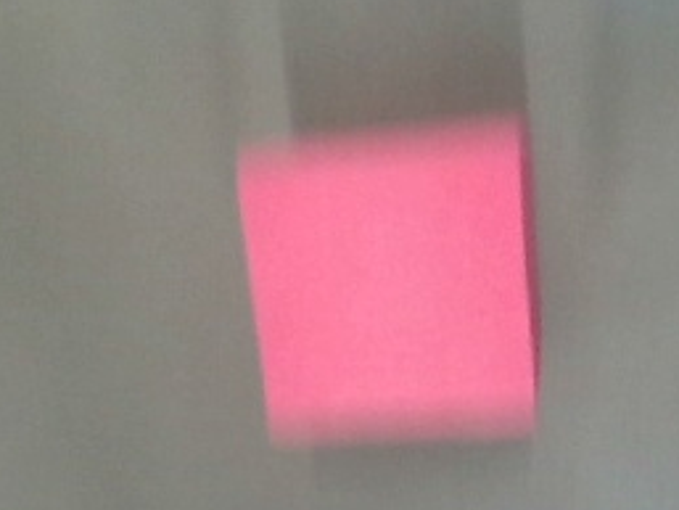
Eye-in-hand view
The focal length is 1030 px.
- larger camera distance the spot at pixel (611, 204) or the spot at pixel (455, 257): The spot at pixel (611, 204)
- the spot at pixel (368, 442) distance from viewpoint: 29.3 cm
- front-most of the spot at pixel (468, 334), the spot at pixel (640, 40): The spot at pixel (468, 334)
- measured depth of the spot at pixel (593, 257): 27.2 cm
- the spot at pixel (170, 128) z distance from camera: 29.2 cm
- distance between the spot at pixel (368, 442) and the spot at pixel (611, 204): 9.6 cm
